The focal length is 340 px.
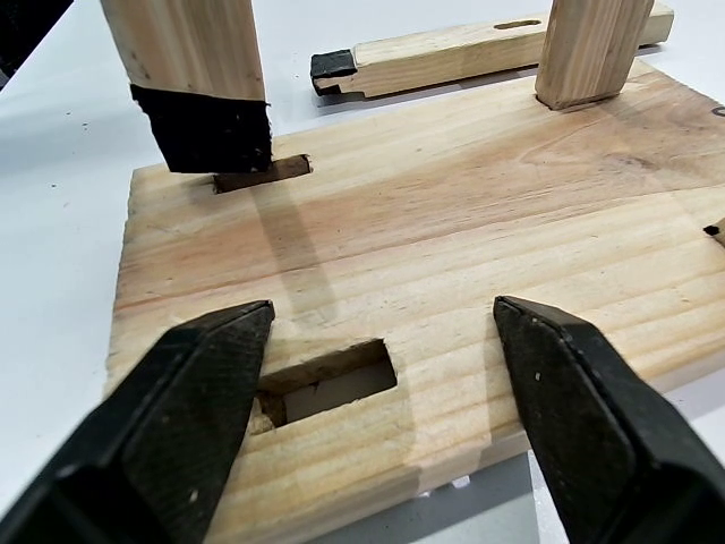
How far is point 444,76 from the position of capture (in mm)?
236

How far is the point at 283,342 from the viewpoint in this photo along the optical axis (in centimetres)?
10.3

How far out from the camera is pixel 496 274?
113 mm

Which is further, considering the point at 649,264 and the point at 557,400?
the point at 649,264

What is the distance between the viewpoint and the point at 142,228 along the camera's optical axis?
0.14 m

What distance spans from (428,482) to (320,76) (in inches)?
9.30

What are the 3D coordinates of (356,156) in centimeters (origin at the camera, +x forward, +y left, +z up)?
(15.7, 0.8, 6.0)

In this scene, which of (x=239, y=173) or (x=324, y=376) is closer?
(x=324, y=376)

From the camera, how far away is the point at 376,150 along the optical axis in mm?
159

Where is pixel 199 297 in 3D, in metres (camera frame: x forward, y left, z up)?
(0.115, 0.058, -0.003)

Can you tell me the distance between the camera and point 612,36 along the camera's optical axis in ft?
0.49

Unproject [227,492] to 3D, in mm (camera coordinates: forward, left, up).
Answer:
(78, 33, -46)

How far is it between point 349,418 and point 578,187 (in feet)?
0.40

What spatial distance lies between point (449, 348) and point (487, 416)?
0.02m

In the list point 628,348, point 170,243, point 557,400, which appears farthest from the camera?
point 170,243

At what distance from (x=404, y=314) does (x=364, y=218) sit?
4.7cm

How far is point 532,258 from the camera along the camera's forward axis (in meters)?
0.12

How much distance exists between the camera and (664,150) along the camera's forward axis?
0.474ft

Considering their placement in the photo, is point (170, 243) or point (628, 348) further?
point (170, 243)

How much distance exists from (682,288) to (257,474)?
131mm

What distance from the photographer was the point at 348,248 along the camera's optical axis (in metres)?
0.12

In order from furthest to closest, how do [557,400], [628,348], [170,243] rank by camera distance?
1. [170,243]
2. [628,348]
3. [557,400]
